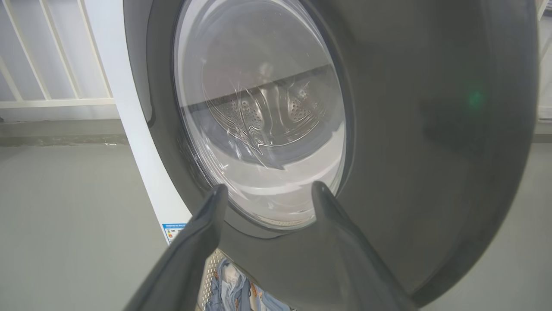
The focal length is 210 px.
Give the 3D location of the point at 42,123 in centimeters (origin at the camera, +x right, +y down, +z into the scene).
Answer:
(-133.3, -14.8, 116.9)

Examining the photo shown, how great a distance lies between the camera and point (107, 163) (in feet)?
3.349

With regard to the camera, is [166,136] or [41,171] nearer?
[166,136]

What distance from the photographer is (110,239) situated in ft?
2.131

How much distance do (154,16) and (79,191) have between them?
87.8 centimetres

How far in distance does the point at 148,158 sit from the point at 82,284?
406 millimetres

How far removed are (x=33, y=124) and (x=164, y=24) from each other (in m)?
1.490

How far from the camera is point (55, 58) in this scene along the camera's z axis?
0.995 m

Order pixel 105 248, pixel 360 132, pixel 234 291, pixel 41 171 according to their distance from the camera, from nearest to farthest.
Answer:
pixel 360 132 < pixel 234 291 < pixel 105 248 < pixel 41 171

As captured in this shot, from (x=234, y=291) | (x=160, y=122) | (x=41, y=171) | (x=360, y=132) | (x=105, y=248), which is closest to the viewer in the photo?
(x=360, y=132)

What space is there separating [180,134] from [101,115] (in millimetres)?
1143

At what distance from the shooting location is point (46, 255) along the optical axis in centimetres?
58.7

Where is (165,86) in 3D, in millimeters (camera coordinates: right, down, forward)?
(-186, -108, 364)

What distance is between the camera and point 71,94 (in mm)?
1095

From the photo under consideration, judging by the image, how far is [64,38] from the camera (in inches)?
37.62

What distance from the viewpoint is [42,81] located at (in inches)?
41.16

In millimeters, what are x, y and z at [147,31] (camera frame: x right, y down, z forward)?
(-192, -178, 318)

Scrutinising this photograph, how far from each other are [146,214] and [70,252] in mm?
221

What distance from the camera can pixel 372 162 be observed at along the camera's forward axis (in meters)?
0.147

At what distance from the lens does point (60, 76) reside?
1.041 m

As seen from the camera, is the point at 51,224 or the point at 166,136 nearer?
the point at 166,136

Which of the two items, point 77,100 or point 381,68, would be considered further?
point 77,100

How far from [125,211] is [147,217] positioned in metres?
0.100
